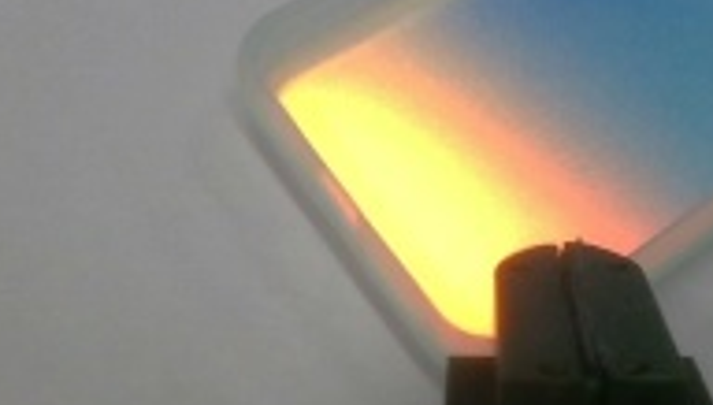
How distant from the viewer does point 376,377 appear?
116mm

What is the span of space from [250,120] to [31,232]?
0.039 metres

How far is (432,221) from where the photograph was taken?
12.7 centimetres

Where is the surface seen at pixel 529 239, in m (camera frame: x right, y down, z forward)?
(0.027, 0.006, 0.123)

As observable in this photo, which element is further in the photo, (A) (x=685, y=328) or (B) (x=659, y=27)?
(B) (x=659, y=27)

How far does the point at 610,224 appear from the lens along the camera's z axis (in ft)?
0.400

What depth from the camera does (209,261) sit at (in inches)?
5.13

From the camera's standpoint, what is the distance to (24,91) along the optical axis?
0.153 metres

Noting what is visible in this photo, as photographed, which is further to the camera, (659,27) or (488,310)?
(659,27)

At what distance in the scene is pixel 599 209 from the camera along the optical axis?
0.124 m

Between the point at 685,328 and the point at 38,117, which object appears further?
the point at 38,117

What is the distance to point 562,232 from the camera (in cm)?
12.3

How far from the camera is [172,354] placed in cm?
12.3

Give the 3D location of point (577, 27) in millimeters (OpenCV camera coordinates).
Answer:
(40, -31, 142)

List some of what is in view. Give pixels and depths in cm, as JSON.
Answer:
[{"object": "case", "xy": [688, 53], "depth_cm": 13.6}]

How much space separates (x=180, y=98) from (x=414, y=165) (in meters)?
0.043

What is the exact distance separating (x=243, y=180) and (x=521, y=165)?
0.149 feet

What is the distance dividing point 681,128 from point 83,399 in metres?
0.101
